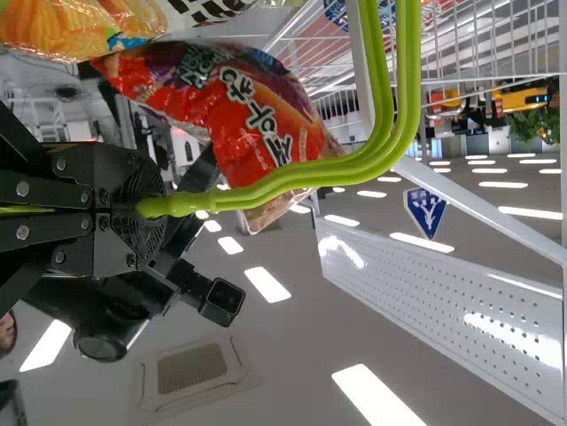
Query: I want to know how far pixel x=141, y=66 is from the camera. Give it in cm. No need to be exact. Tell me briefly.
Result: The picture puts pixel x=141, y=66 at a depth of 29 cm.
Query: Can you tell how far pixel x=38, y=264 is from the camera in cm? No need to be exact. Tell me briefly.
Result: The picture puts pixel x=38, y=264 at a depth of 12 cm.
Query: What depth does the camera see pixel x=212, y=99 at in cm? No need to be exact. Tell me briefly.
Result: The distance between the lens and pixel x=212, y=99 is 28 cm.
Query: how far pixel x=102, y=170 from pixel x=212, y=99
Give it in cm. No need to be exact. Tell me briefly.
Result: The distance separating pixel x=102, y=170 and pixel x=212, y=99 is roughly 15 cm.
